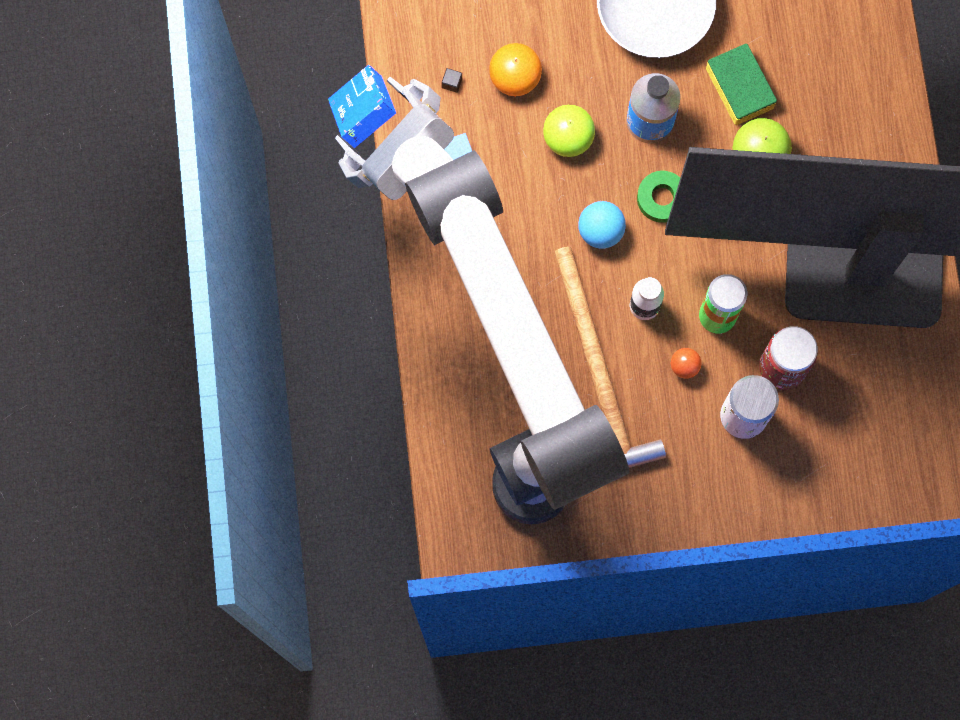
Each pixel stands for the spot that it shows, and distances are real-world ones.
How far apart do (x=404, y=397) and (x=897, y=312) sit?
70.4 centimetres

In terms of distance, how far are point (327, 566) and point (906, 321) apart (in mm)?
1091

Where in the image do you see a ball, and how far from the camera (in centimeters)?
(686,363), 287.0 centimeters

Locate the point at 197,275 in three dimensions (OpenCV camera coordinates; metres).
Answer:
(-0.336, -0.100, 2.464)

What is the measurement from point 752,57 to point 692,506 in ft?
2.14

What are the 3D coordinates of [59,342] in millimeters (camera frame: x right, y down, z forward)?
(-720, -30, 3549)

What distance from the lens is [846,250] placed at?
2.94m

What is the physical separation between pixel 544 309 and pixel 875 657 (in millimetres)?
937

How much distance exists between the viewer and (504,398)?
290.3 centimetres

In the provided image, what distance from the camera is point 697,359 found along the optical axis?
2876 millimetres

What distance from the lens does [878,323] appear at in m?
2.92

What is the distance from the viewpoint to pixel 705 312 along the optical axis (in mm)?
2860

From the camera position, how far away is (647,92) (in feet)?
9.40

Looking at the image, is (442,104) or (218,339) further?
(442,104)

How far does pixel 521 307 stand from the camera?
7.653ft

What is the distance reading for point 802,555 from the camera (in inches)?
100.14

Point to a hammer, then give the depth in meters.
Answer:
(599, 363), 2.887 meters

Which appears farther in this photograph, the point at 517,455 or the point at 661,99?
the point at 661,99
